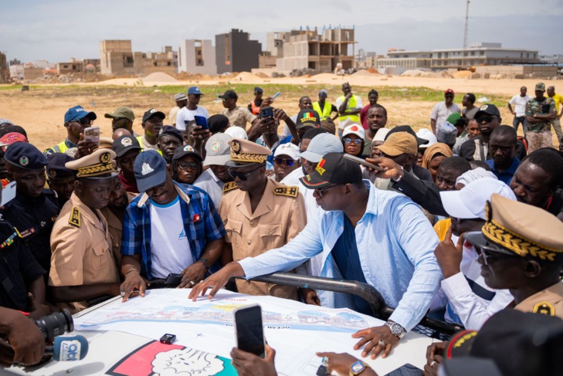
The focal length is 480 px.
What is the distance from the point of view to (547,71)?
55219 mm

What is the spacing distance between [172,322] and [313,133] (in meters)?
3.48

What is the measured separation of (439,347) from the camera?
2250 mm

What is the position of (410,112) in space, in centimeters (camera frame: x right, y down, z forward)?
(639, -375, 2378)

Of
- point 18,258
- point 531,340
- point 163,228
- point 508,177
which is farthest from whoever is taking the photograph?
point 508,177

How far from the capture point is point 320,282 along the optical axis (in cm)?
295

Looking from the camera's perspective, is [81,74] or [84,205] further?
[81,74]

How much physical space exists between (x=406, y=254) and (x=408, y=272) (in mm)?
155

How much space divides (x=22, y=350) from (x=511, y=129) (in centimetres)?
506

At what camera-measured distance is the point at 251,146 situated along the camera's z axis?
12.7 ft

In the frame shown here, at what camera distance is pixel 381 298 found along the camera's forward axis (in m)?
2.90

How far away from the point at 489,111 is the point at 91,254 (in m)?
5.81

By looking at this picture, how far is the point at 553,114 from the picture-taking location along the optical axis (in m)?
11.5

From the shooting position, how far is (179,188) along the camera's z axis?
369cm

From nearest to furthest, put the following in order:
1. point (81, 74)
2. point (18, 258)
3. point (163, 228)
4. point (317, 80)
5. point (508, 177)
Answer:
point (18, 258) < point (163, 228) < point (508, 177) < point (317, 80) < point (81, 74)

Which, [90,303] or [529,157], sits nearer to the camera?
[90,303]

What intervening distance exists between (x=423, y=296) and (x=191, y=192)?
1931mm

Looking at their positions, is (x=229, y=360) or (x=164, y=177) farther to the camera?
(x=164, y=177)

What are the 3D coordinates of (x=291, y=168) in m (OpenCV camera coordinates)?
(0.11, -0.22, 5.40)

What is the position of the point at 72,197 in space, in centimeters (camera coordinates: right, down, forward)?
(-152, 7, 349)

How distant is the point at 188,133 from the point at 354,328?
4740 mm

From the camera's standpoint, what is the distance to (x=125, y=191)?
399cm

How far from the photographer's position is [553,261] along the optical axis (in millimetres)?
1908
